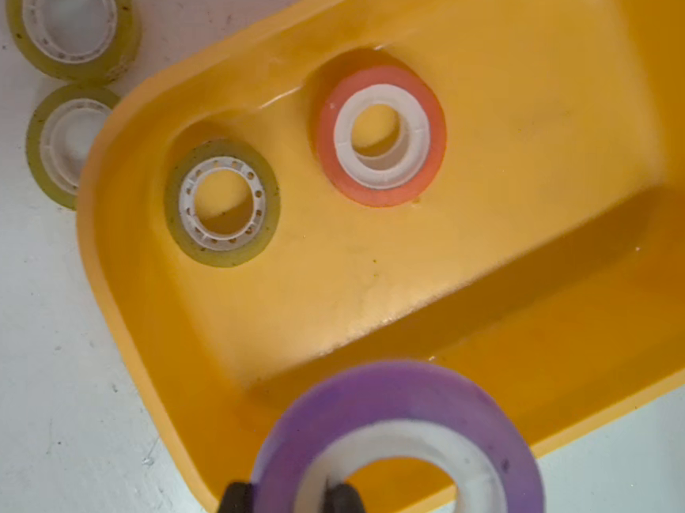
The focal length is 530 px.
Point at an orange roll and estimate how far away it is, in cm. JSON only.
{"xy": [381, 190], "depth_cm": 21.8}
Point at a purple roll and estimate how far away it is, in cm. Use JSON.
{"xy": [394, 397], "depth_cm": 8.9}
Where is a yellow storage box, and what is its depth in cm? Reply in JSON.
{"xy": [588, 273], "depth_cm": 24.6}
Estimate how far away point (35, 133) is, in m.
0.209
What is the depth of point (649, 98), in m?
0.237
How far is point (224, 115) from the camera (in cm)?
22.5
